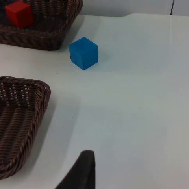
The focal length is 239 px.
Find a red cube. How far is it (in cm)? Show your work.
Position in the image: (19, 13)
Edges: (9, 19), (32, 9)
Size in pixels = √((32 - 9)² + (19 - 9)²) = 25 px
True size ≈ 6.9 cm
Depth = focal length × true size / size in pixels = 239 × 6.9 / 25 = 66.0 cm
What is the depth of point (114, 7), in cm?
73.5
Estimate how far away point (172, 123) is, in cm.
46.7
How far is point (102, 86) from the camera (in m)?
0.536
